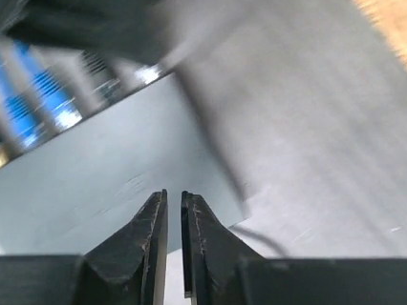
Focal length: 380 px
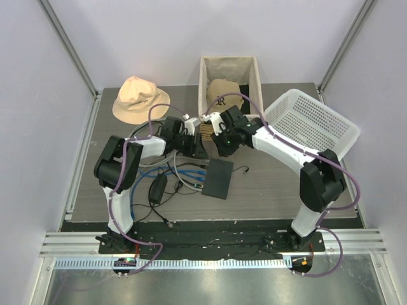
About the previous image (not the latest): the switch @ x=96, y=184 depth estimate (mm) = 227
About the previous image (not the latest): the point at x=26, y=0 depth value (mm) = 132
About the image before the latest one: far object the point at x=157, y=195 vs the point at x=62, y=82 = point at x=62, y=82
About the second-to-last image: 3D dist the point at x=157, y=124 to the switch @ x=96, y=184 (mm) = 55
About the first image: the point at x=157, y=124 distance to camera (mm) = 215
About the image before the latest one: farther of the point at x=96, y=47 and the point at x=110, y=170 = point at x=110, y=170
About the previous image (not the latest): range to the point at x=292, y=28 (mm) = 220
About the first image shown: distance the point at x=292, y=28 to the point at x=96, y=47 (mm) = 114
